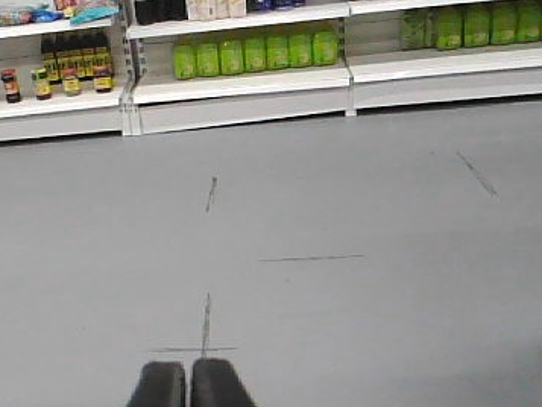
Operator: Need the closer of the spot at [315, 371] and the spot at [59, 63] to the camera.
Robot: the spot at [315, 371]
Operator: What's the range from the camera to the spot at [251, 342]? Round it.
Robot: 1.7 m
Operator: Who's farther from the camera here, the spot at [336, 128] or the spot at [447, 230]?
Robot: the spot at [336, 128]
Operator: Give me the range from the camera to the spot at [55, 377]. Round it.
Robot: 1.7 m
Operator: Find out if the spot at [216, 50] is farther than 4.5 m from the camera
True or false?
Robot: false
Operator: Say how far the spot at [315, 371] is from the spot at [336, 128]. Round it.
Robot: 1.6 m
